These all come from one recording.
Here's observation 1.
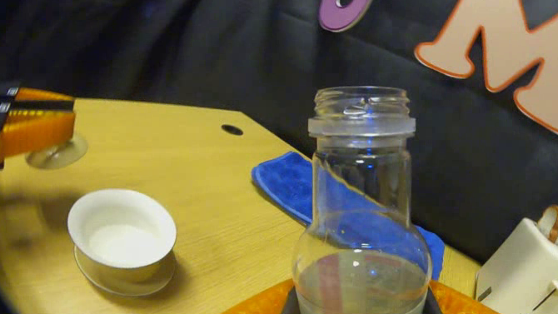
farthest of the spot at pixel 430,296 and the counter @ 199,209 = The counter @ 199,209
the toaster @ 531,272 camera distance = 17.6 centimetres
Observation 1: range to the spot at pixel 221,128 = 67.6 centimetres
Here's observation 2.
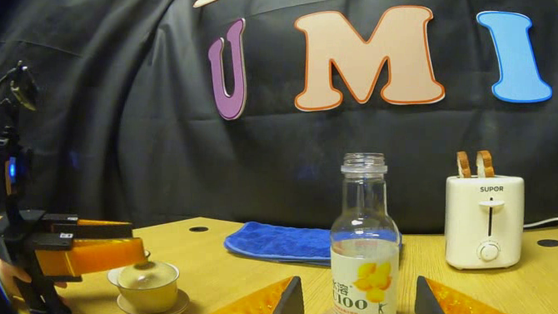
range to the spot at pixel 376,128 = 59.1 centimetres
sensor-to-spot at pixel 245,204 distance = 79.7 centimetres
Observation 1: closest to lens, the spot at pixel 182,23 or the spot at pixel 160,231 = The spot at pixel 160,231
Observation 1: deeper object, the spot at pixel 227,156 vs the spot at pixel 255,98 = The spot at pixel 255,98
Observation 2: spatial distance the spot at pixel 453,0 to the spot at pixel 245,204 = 90.4 centimetres
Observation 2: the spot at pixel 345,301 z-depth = 18.7 centimetres
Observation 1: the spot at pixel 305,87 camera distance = 64.0 centimetres
